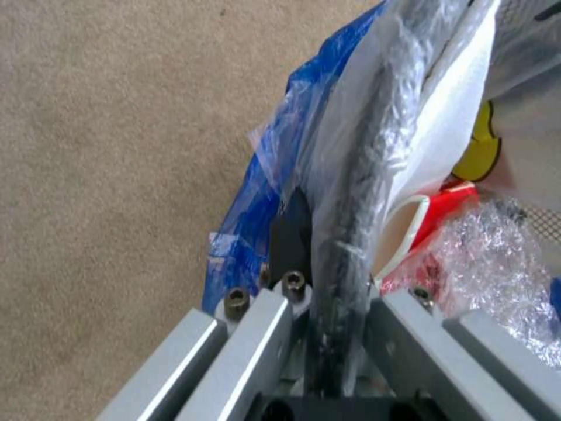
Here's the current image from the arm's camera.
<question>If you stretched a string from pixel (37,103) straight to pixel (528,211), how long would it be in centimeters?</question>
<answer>44.3 centimeters</answer>
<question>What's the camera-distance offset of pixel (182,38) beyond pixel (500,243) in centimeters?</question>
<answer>16.8 centimeters</answer>
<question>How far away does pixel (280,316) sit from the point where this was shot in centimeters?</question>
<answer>8.2 centimeters</answer>
